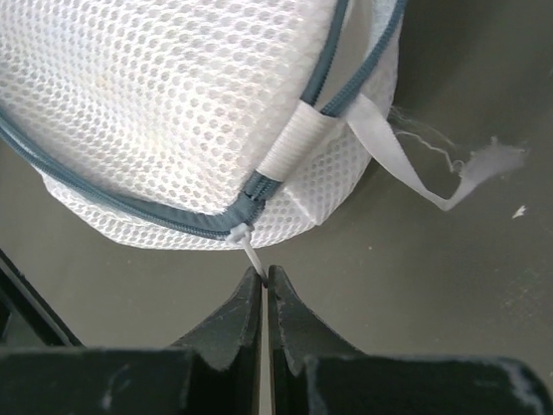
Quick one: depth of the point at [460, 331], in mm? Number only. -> 192
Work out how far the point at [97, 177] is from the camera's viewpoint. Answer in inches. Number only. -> 5.6
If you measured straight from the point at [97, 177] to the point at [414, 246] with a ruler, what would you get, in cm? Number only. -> 14.7
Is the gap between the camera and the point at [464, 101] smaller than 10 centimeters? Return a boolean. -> False
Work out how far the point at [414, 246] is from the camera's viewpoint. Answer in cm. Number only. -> 19.4
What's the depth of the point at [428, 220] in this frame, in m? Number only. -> 0.190
